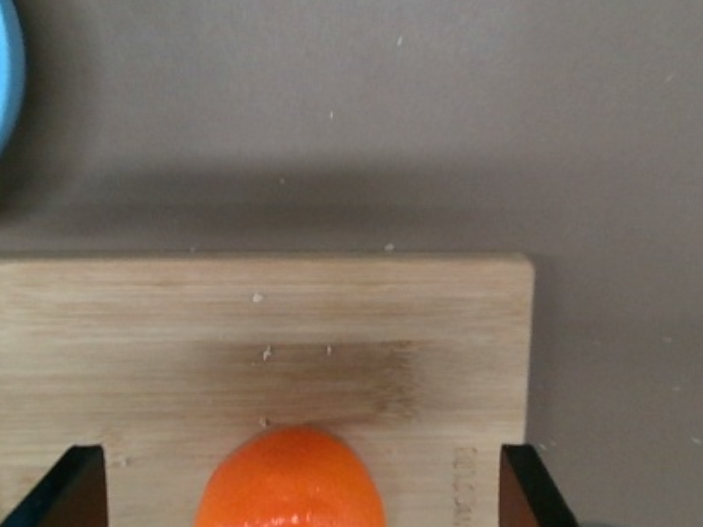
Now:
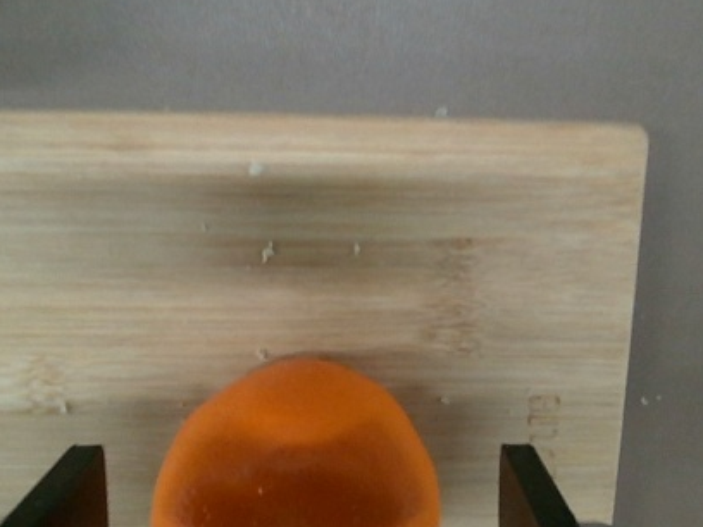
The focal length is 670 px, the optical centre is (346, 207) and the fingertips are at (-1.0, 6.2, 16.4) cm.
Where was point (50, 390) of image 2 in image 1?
[114, 450]
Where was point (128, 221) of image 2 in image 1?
[168, 333]
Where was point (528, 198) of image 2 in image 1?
[449, 313]
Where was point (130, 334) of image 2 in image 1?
[171, 411]
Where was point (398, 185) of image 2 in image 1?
[358, 305]
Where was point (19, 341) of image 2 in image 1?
[92, 417]
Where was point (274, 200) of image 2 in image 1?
[271, 317]
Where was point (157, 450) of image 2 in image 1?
[192, 491]
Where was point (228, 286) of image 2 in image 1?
[239, 376]
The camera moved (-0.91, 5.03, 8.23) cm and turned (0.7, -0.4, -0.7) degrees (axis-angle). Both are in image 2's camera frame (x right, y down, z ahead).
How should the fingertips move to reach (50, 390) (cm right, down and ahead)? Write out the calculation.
In image 1: (114, 450)
Lens distortion: small
Corrected for the turn = (114, 450) rotated by (-0.7, 0.4, 0.7) degrees = (115, 456)
Disparity in y = 456 - 390 = 66 px
Pixels from centre = 456 - 207 = 249 px
Depth = (focal length · move down - pixels from centre · move ahead) / disparity = (670 · 5.03 - 249 · 8.23) / 66 = (3370.1 - 2049.27) / 66 = 1320.83 / 66 = 20.0 cm
Right of the camera = (x - centre x) · depth / focal length = (50 - 346) · 20.0 / 670 = -8.8 cm
Down from the camera = (y - centre y) · depth / focal length = (390 - 207) · 20.0 / 670 = 5.5 cm
Offset = (right, down, depth) - fingertips = (-8.8, 5.5, 20.0) - (-1.0, 6.2, 16.4) = (-7.8, -0.7, 3.6) cm
Between the fingers? no
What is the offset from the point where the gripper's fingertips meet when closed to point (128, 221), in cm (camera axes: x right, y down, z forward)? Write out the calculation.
In image 1: (168, 333)
Lens distortion: small
Corrected for the turn = (168, 333) rotated by (-0.7, 0.4, 0.7) degrees = (171, 339)
Disparity in y = 339 - 221 = 118 px
Pixels from centre = 339 - 207 = 132 px
Depth = (focal length · move down - pixels from centre · move ahead) / disparity = (670 · 5.03 - 132 · 8.23) / 118 = (3370.1 - 1086.36) / 118 = 2283.74 / 118 = 19.4 cm
Right of the camera = (x - centre x) · depth / focal length = (128 - 346) · 19.4 / 670 = -6.3 cm
Down from the camera = (y - centre y) · depth / focal length = (221 - 207) · 19.4 / 670 = 0.4 cm
Offset = (right, down, depth) - fingertips = (-6.3, 0.4, 19.4) - (-1.0, 6.2, 16.4) = (-5.3, -5.8, 3.0) cm
Between the fingers? no
